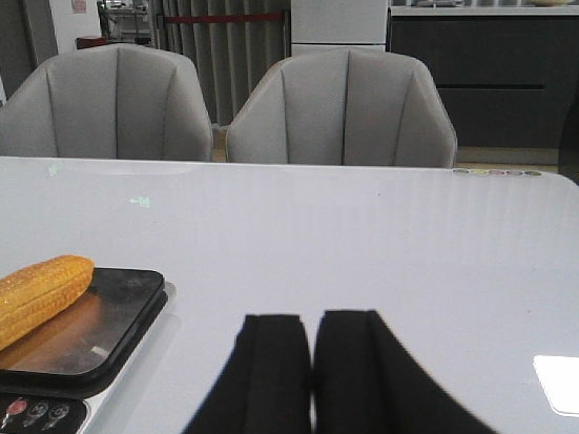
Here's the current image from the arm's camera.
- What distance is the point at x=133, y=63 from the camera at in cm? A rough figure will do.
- Roughly 120 centimeters from the viewpoint.
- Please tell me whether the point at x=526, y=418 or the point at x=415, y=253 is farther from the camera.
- Looks like the point at x=415, y=253.
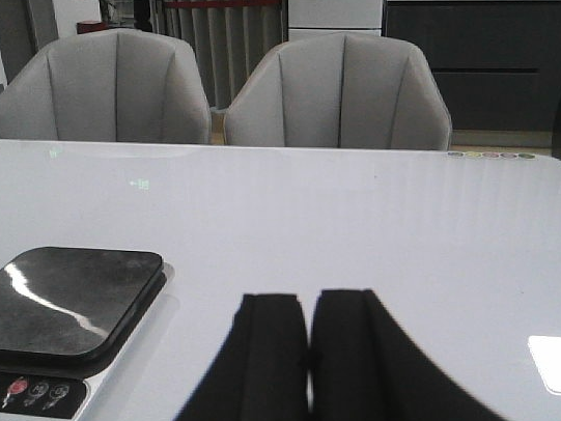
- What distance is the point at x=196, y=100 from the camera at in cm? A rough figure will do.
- Roughly 110 centimeters from the viewpoint.
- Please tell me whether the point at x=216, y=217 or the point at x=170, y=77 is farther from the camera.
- Looks like the point at x=170, y=77.
